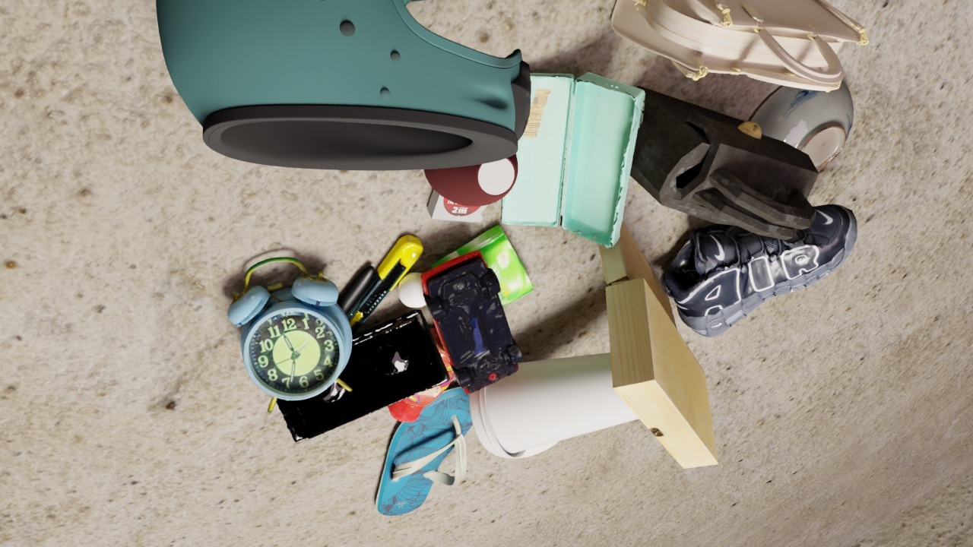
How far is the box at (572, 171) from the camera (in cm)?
72.1
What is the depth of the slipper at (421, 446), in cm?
101.1
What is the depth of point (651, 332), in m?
0.796
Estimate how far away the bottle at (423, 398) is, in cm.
88.7
